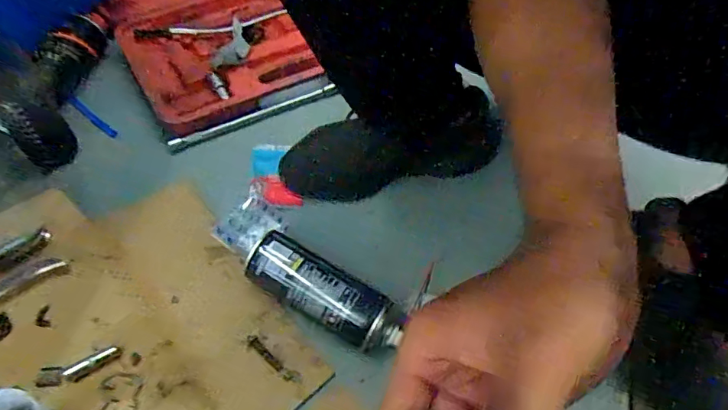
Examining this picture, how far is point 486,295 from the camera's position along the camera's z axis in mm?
231

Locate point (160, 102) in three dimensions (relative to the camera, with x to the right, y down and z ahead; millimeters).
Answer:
(-284, -144, 694)

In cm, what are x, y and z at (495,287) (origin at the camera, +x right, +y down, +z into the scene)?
(6.1, 3.8, 23.1)

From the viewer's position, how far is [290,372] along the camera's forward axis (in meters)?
0.517

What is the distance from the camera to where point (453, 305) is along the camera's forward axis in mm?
235

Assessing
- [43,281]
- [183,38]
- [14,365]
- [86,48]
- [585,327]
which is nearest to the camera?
[585,327]

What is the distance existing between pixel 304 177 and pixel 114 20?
1.435 ft

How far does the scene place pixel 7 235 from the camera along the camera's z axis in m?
0.499

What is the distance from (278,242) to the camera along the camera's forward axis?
545mm

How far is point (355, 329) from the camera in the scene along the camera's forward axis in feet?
1.671

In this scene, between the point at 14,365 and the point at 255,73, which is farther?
the point at 255,73

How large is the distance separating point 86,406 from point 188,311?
128mm

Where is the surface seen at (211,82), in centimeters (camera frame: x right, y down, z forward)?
(-22.9, -18.3, 74.5)

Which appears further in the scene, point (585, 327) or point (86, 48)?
point (86, 48)

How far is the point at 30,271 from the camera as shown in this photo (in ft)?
1.722

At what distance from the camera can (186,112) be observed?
2.261ft

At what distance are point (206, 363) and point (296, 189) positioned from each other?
22.9 cm

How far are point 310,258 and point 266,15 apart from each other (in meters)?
0.485

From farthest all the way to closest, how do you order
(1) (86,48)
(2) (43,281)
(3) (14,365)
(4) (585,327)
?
(1) (86,48), (2) (43,281), (3) (14,365), (4) (585,327)

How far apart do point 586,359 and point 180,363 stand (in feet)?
1.469

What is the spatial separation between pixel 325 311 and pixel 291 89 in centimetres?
37.3

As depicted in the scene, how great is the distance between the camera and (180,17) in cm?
80.2

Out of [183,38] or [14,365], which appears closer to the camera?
[14,365]
